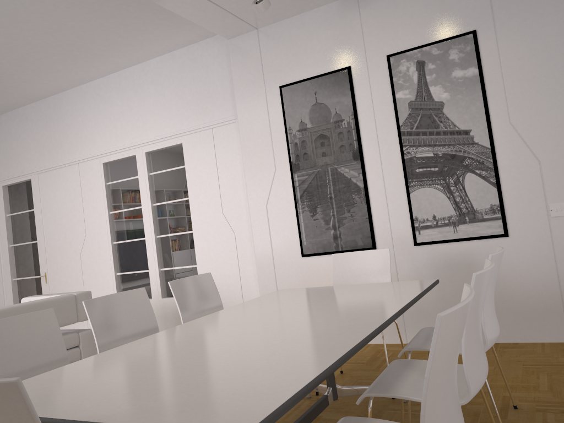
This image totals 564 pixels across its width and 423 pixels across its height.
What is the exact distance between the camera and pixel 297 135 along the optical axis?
4956mm

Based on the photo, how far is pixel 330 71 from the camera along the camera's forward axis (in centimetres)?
480

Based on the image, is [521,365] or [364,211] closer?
[521,365]

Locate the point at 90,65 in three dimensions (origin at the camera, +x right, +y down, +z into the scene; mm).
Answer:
(-2369, -1679, 6028)

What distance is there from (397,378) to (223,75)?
14.1ft

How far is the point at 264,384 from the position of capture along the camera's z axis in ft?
4.77

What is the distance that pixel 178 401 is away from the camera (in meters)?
1.40

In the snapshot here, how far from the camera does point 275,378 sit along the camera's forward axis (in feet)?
4.92

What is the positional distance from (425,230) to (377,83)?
143 cm

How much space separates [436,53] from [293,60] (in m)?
1.43

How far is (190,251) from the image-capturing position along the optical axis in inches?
232

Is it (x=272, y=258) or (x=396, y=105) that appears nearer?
(x=396, y=105)

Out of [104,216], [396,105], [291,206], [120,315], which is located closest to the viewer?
[120,315]

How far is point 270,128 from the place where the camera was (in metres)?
5.13

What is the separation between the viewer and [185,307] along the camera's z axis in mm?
3351

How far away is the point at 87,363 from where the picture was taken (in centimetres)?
206

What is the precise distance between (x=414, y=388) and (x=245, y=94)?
3914 mm

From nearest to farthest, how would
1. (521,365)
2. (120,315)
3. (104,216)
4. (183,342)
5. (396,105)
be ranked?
(183,342) < (120,315) < (521,365) < (396,105) < (104,216)

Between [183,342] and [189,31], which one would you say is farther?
[189,31]

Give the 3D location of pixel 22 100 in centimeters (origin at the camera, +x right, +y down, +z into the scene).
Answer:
(-371, -144, 700)

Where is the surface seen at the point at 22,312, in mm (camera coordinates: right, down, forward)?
(-2086, 892, 3931)

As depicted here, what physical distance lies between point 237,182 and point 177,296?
237cm

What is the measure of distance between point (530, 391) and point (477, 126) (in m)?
2.15
